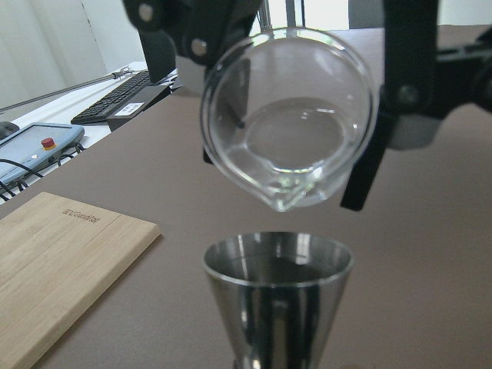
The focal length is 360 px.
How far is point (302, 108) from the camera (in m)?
0.105
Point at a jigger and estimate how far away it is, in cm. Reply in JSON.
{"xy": [255, 294], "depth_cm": 9.2}
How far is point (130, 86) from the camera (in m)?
1.257
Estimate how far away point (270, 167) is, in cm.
10.6
